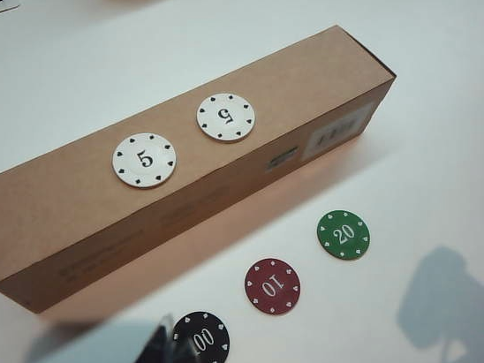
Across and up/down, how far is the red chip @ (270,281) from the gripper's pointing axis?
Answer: 5.1cm to the right; 11.7cm down
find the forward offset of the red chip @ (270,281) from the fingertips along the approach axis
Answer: 14.9cm
